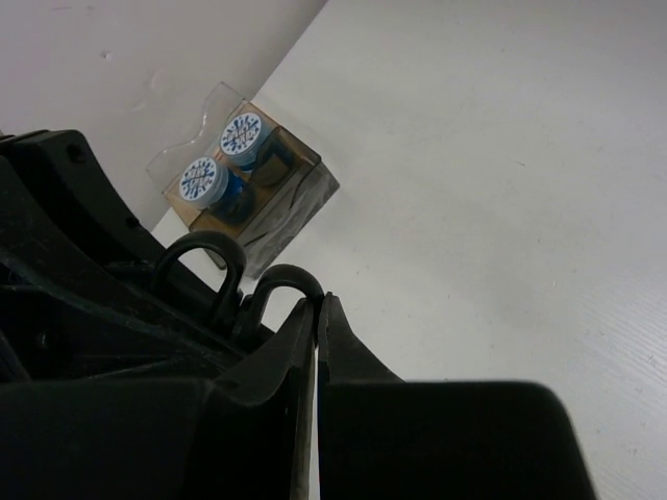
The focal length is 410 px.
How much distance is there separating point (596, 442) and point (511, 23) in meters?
0.426

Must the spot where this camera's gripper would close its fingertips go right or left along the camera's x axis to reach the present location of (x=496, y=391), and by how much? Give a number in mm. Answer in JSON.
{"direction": "right", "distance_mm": 18}

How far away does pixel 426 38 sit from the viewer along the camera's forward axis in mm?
503

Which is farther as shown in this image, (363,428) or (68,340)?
(68,340)

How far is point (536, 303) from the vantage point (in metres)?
0.344

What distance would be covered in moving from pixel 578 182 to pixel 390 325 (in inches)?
8.38

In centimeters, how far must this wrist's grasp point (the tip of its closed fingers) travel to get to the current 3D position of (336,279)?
29.1

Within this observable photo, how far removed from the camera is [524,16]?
0.451m

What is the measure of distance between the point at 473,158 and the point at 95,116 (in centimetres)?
46.6

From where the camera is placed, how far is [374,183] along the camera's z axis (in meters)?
0.461

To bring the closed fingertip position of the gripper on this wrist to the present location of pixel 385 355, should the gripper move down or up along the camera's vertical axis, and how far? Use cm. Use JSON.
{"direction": "down", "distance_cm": 7.7}

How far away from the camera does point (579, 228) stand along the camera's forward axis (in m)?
0.350

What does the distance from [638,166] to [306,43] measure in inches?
18.07

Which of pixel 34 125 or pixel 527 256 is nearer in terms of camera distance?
pixel 527 256

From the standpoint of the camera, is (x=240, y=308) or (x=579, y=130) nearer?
(x=240, y=308)

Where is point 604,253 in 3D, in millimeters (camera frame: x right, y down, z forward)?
(221, 1, 335)

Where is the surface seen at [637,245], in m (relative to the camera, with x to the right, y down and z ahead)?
(0.242, -0.006, 0.326)

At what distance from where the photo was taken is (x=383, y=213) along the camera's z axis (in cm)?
44.3

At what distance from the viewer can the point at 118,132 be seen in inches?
21.61

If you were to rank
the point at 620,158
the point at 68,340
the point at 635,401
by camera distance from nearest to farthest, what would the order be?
1. the point at 68,340
2. the point at 635,401
3. the point at 620,158

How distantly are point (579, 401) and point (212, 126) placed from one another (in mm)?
570

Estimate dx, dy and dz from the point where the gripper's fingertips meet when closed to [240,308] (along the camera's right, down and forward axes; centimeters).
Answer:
(-3.0, 0.1, 0.2)

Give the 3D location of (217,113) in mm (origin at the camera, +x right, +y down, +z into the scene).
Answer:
(-179, -212, 622)

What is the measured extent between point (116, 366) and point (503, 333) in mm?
300

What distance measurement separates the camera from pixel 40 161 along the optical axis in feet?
0.454

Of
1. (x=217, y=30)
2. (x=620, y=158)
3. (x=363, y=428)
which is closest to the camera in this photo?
(x=363, y=428)

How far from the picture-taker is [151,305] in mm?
143
